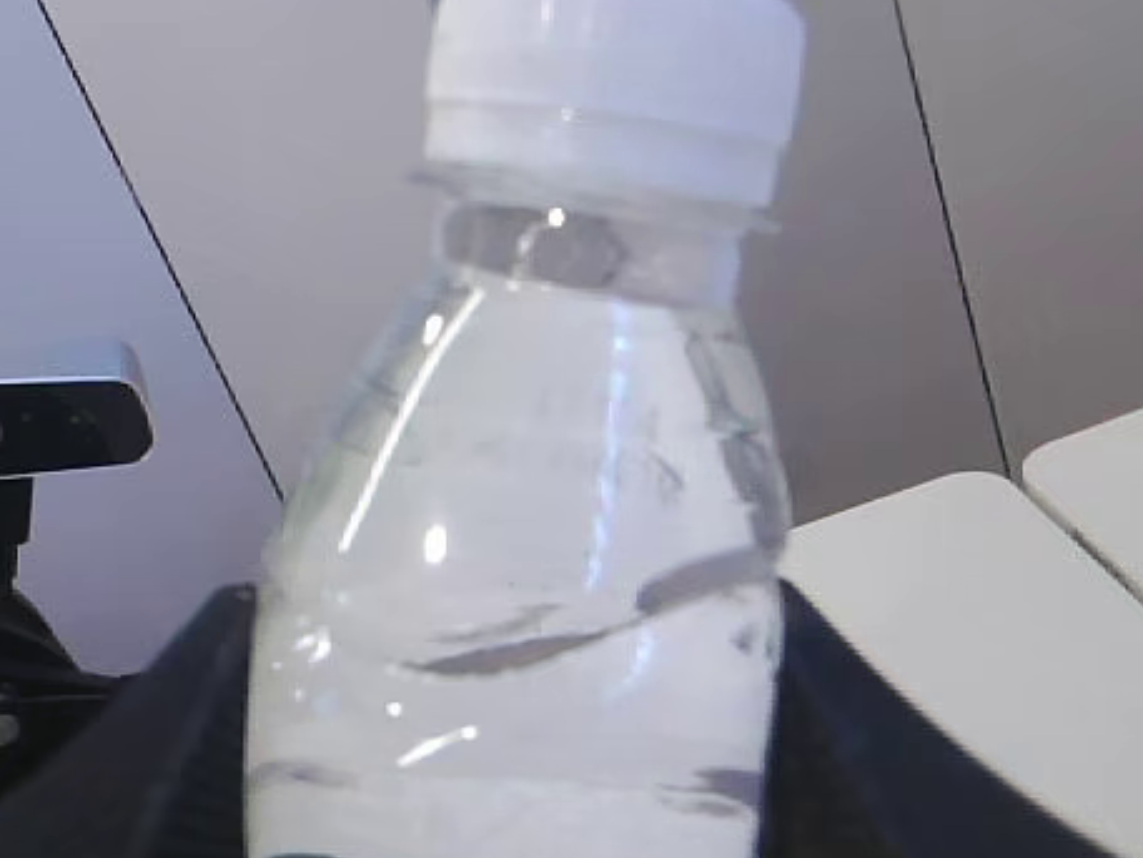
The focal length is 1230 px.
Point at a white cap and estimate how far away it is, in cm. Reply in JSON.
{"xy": [592, 74], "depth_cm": 9.7}
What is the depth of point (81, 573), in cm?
141.4
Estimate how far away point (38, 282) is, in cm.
131.6
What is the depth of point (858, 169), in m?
1.298
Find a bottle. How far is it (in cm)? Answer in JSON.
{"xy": [515, 663], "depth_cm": 9.3}
